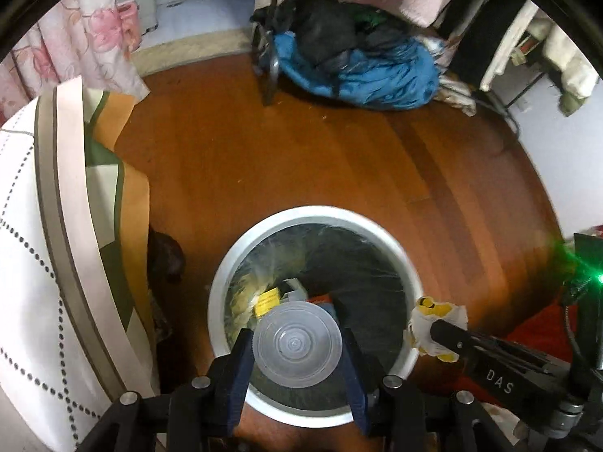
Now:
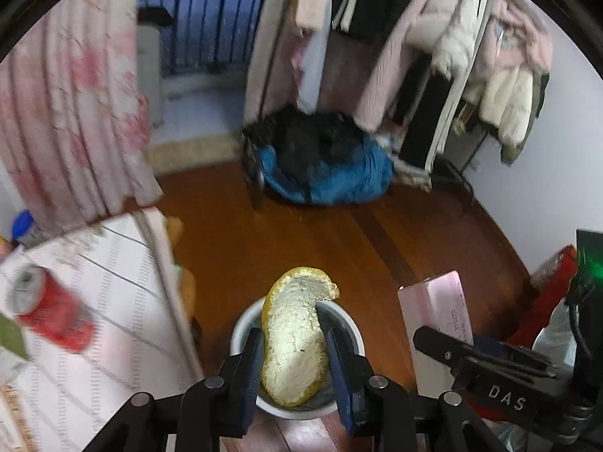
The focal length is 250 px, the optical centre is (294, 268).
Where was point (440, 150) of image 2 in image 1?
[499, 72]
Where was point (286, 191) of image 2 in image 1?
[307, 82]
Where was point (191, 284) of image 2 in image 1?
[144, 196]
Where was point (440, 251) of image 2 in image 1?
[483, 186]
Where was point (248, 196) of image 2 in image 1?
[256, 89]
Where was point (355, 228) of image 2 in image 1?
[392, 138]
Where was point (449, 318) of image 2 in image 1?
moved
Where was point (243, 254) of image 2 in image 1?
[246, 157]
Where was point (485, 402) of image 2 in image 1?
on the gripper
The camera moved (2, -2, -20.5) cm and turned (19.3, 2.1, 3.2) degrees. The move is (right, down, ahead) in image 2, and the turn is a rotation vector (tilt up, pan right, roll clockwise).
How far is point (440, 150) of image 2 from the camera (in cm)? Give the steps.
Same point in image 1: (499, 72)
Lens distortion: too large to triangulate
Estimated depth ≈ 83.8 cm
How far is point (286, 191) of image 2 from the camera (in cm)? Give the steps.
Same point in image 1: (307, 82)
Lens distortion: too large to triangulate
Estimated depth ≈ 90.9 cm
